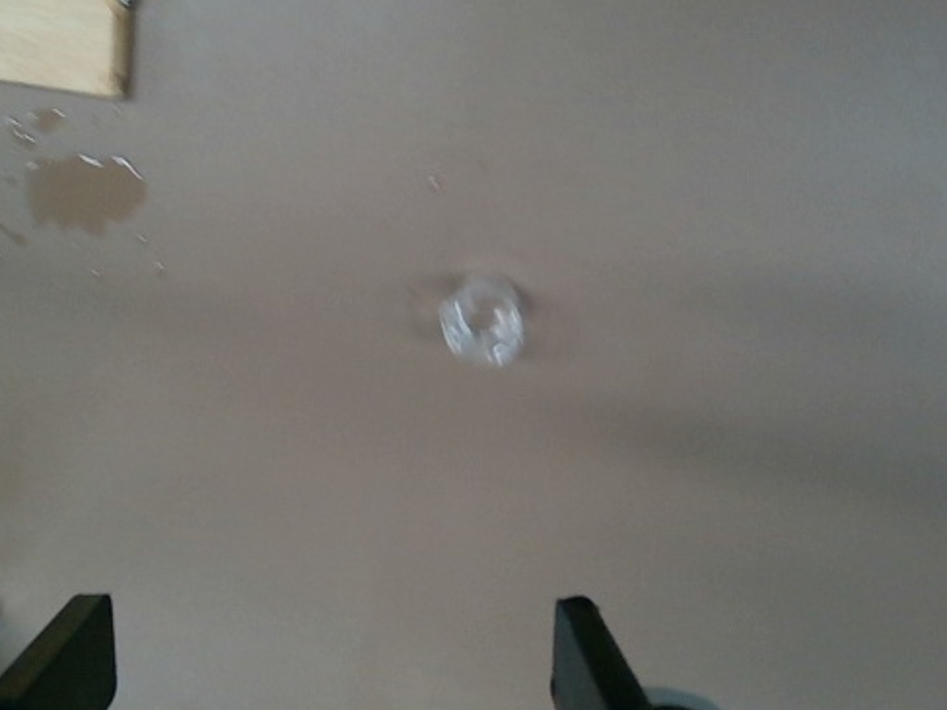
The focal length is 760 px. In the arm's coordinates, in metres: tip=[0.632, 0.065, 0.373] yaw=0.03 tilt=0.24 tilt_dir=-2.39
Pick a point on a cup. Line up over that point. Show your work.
Cup: at (485, 319)
Where the gripper would land: (468, 281)
Error right in the picture: about 0.012 m
Error up in the picture: about -0.026 m
Picture right, in the arm's axes = (cos(yaw), sin(yaw)) = (cos(0.03), sin(0.03)) = (1.000, 0.030)
Picture up, in the arm's axes = (-sin(yaw), cos(yaw)) = (-0.030, 1.000)
Move = error right * picture right + error up * picture up = 0.012 * (1.000, 0.030) + (-0.026) * (-0.030, 1.000) = (0.013, -0.026) m
New position = tip + move = (0.632, 0.065) + (0.013, -0.026) = (0.645, 0.039) m
Length of the move = sqrt(0.013^2 + (-0.026)^2) = 0.029 m
Lined up already (within 0.02 m)? 0.029 >= 0.02, so no
